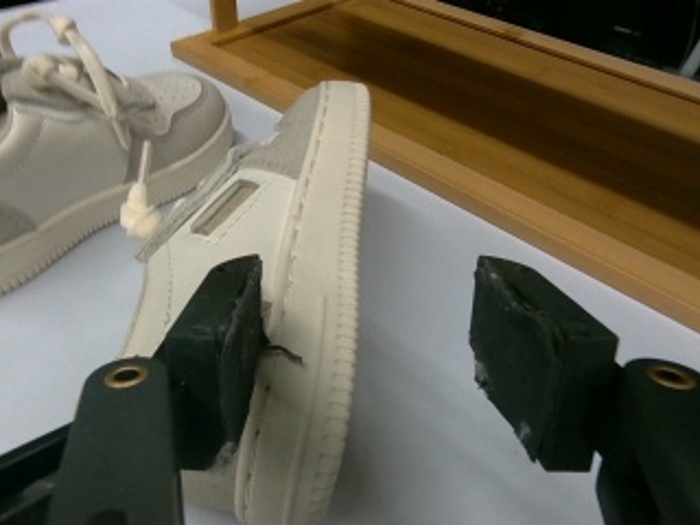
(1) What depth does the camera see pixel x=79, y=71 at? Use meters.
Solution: 0.181 meters
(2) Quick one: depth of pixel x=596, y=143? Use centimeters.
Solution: 28.8 centimeters
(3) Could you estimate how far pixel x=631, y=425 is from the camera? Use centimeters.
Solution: 6.4 centimeters
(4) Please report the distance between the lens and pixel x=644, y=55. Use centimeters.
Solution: 175.7 centimeters
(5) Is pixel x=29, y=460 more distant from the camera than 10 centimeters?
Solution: nope
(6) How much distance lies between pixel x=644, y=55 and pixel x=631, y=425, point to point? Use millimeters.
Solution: 2123 millimeters
